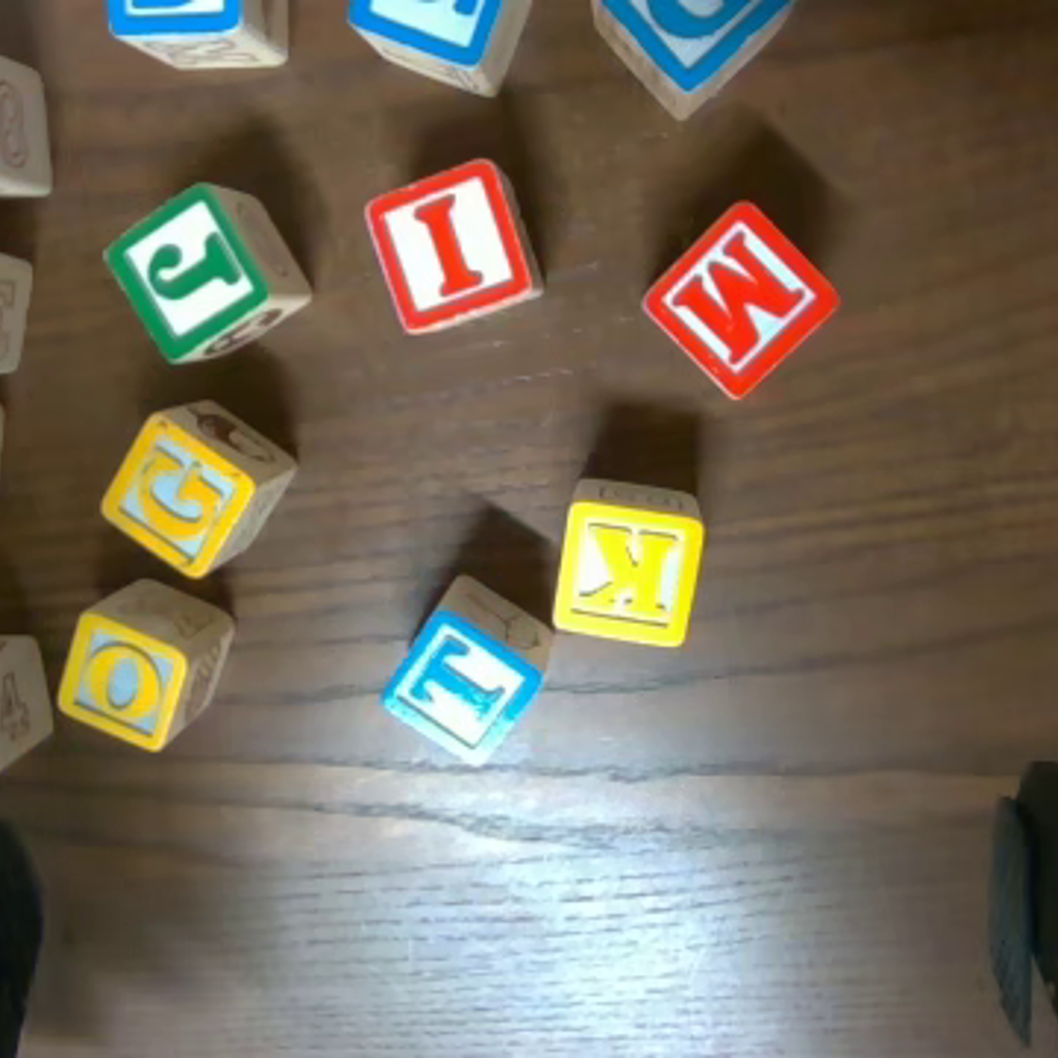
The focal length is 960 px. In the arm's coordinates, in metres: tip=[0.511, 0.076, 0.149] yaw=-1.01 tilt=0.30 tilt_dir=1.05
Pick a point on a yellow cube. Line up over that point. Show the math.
Yellow cube: at (636, 530)
Where the gripper would land: (574, 587)
Gap right in the image ≈ 0.013 m
Gap up in the image ≈ 0.014 m
Image right, in the arm's axes = (cos(yaw), sin(yaw)) = (cos(-1.01), sin(-1.01)) = (0.532, -0.847)
Image up, in the arm's axes = (-sin(yaw), cos(yaw)) = (0.847, 0.532)
Move = gap right * image right + gap up * image up = 0.013 * (0.532, -0.847) + 0.014 * (0.847, 0.532) = (0.019, -0.004) m
Goal = tip + move = (0.511, 0.076) + (0.019, -0.004) = (0.530, 0.072) m
Distance to move = sqrt(0.019^2 + (-0.004)^2) = 0.019 m
Lined up before moving (within 0.02 m)? 0.019 < 0.02, so yes
